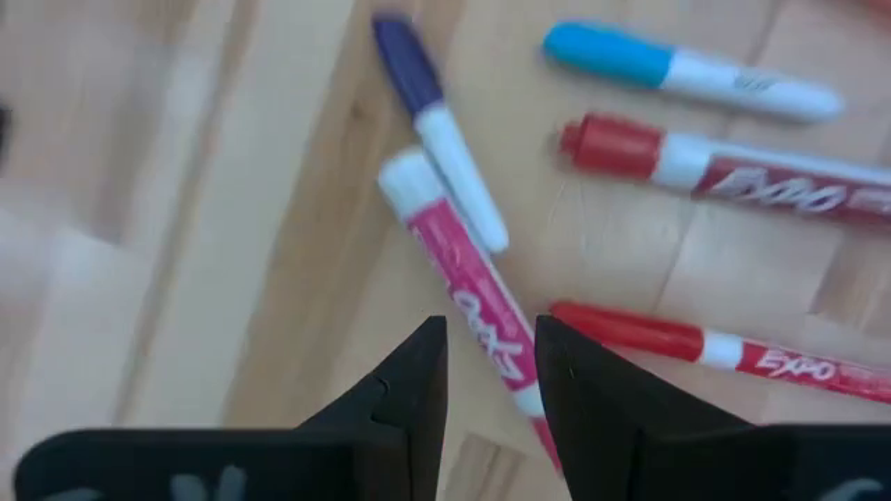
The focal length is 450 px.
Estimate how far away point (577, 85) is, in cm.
14.7
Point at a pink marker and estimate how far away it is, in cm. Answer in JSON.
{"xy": [412, 188], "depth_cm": 13.9}
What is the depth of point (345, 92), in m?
0.159
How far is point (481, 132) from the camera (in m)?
0.153
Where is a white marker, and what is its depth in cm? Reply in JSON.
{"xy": [599, 49], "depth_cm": 13.6}
